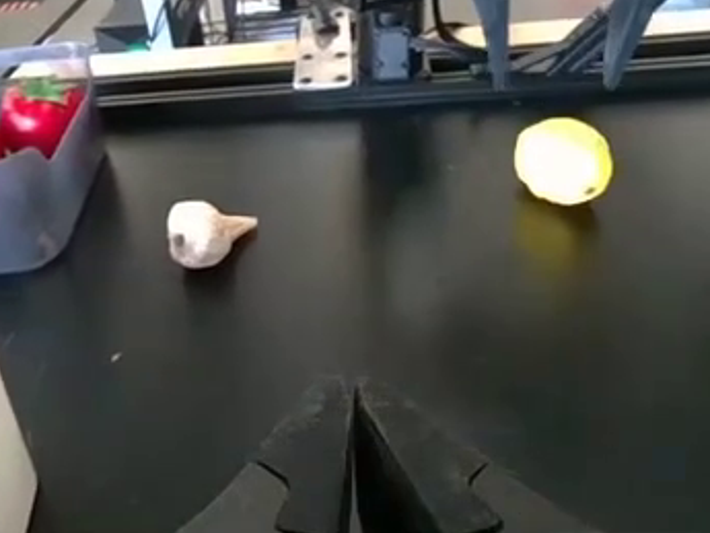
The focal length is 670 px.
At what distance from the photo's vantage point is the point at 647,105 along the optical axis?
0.542 m

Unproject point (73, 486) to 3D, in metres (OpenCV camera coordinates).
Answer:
(-0.125, 0.098, 0.282)

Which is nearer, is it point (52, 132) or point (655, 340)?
point (655, 340)

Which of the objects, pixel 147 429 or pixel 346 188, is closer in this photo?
pixel 147 429

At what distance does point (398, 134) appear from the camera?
52.8cm

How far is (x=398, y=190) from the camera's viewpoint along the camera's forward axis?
46.3cm

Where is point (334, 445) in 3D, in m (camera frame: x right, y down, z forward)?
(-0.002, 0.021, 0.077)

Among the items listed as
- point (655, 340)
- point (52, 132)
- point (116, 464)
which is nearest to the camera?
point (116, 464)

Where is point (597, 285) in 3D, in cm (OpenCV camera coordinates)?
(13.2, 1.1, 37.8)

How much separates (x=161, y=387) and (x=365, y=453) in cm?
26.5

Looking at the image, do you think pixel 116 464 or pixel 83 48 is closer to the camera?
pixel 116 464

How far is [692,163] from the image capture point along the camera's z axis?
47.3 cm

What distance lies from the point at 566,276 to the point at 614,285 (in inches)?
0.97

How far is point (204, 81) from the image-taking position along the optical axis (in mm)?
611

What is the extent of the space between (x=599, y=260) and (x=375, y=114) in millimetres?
237

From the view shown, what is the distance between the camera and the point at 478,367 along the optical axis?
33.3 centimetres

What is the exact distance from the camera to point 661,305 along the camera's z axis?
0.363m

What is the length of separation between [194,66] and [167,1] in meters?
1.013

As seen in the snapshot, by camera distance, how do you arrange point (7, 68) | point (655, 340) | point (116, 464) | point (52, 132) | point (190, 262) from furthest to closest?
point (7, 68) > point (52, 132) > point (190, 262) > point (655, 340) > point (116, 464)

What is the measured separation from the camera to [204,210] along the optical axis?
1.277ft

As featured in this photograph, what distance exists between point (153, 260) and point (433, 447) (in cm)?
36.3

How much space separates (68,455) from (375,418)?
0.258 m

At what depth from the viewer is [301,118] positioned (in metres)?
0.562
